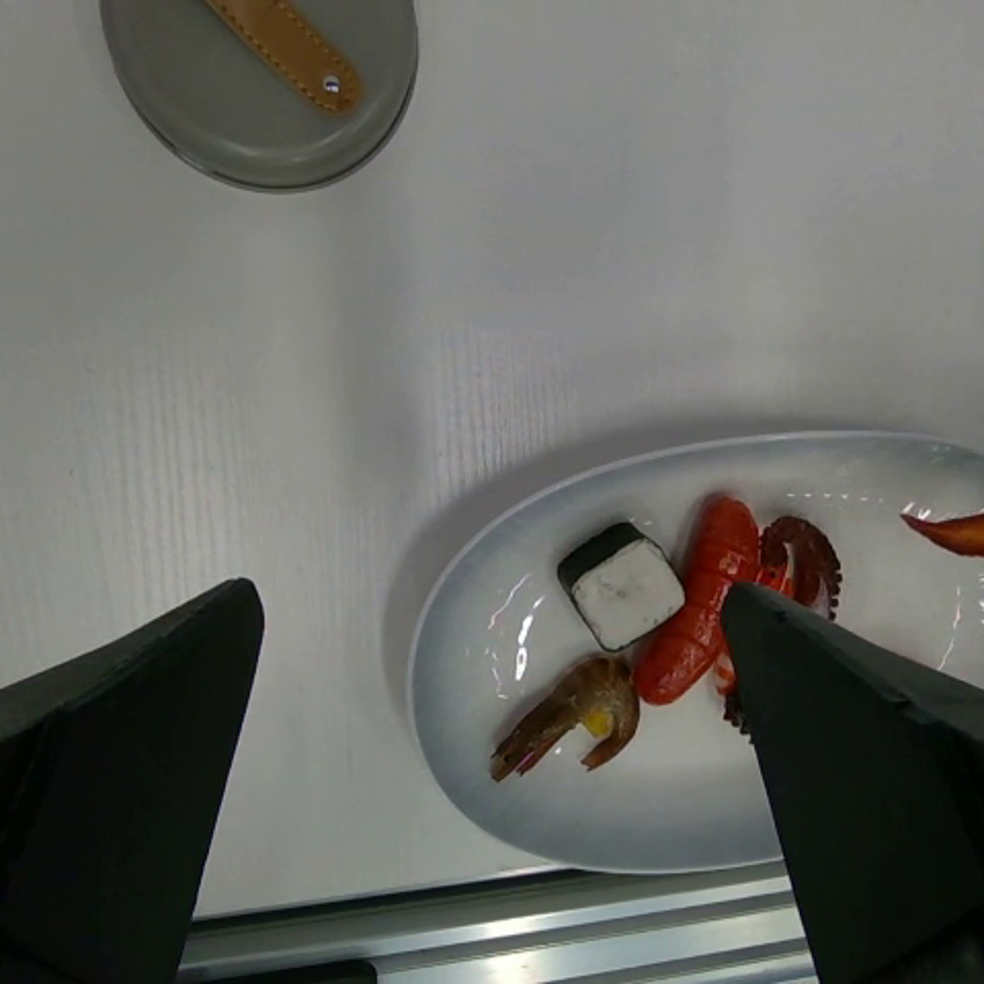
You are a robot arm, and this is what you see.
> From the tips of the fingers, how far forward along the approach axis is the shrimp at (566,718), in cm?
6.9
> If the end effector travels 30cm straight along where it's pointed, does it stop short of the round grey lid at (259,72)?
No.
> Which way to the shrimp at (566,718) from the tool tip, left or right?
right
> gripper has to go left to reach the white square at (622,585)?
No.
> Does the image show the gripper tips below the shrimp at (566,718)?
No.
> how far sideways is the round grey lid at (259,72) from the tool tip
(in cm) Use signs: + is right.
-8.5
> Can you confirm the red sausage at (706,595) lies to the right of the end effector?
Yes.
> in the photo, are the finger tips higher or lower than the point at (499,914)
Higher.
